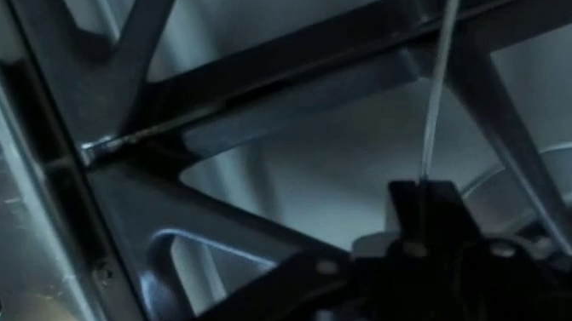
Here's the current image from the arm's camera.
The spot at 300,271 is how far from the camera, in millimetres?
118 mm
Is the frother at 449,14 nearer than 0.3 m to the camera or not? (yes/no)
yes
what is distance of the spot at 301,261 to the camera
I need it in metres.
0.121 m
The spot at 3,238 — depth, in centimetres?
19.2 cm
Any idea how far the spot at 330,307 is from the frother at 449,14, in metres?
0.086 m
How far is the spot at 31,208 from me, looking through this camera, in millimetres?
186 mm
